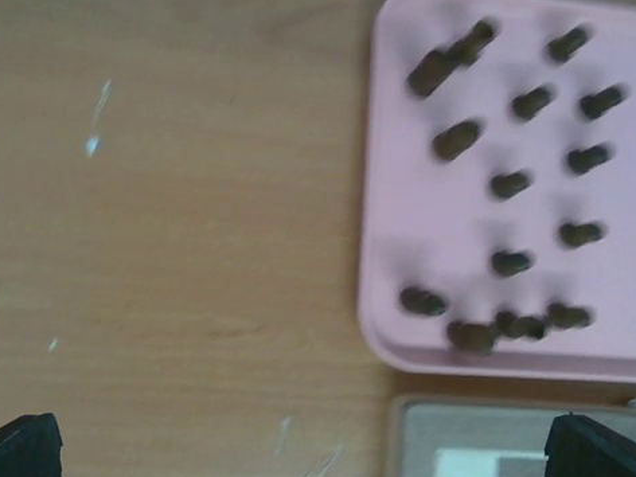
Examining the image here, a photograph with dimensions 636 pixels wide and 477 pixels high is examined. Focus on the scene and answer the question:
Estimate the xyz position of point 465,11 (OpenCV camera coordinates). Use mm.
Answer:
(88, -134, 318)

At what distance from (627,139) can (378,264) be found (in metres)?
0.17

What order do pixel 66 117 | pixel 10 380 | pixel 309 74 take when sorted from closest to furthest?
pixel 10 380
pixel 66 117
pixel 309 74

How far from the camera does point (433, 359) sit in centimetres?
28.6

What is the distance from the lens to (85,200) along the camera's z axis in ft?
0.90

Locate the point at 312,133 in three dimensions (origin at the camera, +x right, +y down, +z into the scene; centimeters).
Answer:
(-0.3, -5.9, 29.9)

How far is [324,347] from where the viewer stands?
0.940ft

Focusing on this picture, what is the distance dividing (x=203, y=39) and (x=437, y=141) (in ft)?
0.47

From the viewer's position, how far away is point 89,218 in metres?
0.28

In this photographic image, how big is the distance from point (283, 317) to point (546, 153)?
0.18m

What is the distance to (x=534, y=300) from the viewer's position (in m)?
0.30

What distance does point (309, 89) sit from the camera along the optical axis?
30.2cm

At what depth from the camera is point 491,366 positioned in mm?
287

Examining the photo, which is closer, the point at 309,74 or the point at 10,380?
the point at 10,380

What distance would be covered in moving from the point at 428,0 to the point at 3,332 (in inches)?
11.76

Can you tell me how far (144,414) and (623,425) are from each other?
0.26m

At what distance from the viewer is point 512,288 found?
0.998 ft

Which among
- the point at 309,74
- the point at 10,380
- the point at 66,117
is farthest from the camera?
the point at 309,74

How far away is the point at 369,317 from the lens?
0.29 m

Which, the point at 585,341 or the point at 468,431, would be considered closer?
the point at 468,431

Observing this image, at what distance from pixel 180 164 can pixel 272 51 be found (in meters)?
0.08

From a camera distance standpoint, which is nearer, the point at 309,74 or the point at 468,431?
the point at 468,431

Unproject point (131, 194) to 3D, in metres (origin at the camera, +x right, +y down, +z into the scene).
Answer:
(-0.100, -0.024, 0.280)
